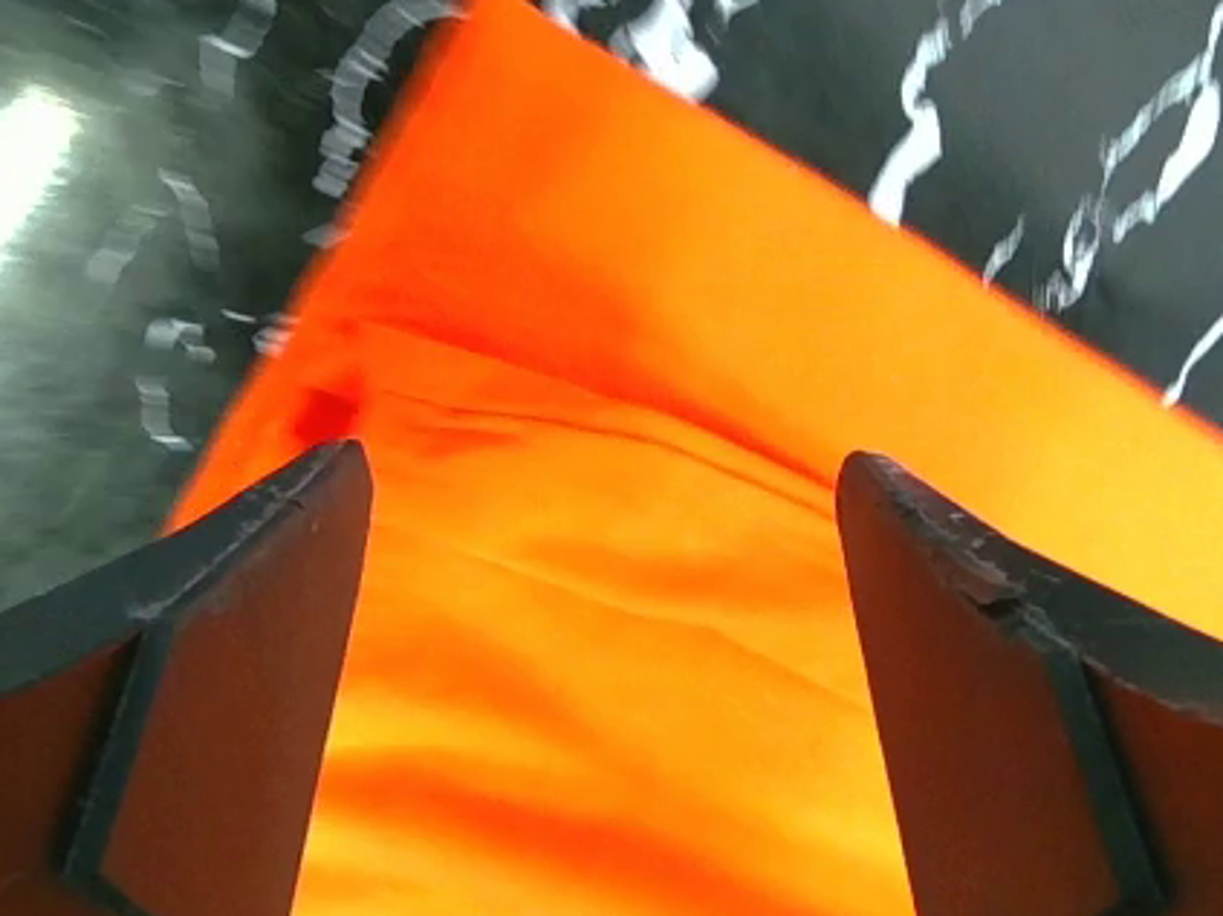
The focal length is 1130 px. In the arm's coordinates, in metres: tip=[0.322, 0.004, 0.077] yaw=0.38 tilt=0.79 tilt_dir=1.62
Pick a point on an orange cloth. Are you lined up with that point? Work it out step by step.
Orange cloth: pixel (602, 330)
Spot straight below the gripper: (494, 396)
Gap right in the picture ≈ 0.020 m
Gap up in the picture ≈ 0.012 m
Picture right, in the arm's axes = (cos(yaw), sin(yaw)) = (cos(0.38), sin(0.38)) = (0.929, 0.371)
Picture up, in the arm's axes = (-sin(yaw), cos(yaw)) = (-0.371, 0.929)
Move = gap right * picture right + gap up * picture up = 0.020 * (0.929, 0.371) + 0.012 * (-0.371, 0.929) = (0.014, 0.019) m
Target = tip + move = (0.322, 0.004) + (0.014, 0.019) = (0.336, 0.023) m
Distance to move = sqrt(0.014^2 + 0.019^2) = 0.024 m
Lined up (within 0.02 m)? 0.024 >= 0.02, so no
